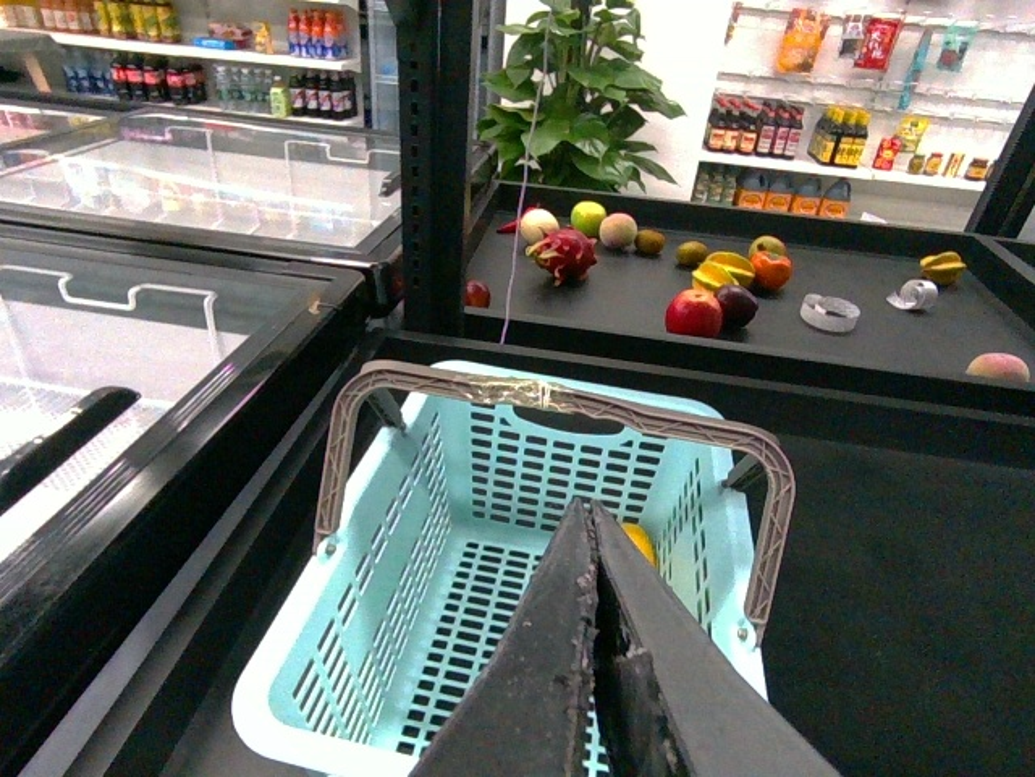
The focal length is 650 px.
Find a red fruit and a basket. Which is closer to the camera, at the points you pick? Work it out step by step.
Red fruit: pixel (696, 314), depth ≈ 112.3 cm
Basket: pixel (390, 624), depth ≈ 54.3 cm
Depths: 54.3 < 112.3
Closer to the camera: basket
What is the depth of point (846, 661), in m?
0.62
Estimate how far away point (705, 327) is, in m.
1.13
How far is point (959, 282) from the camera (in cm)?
152.6
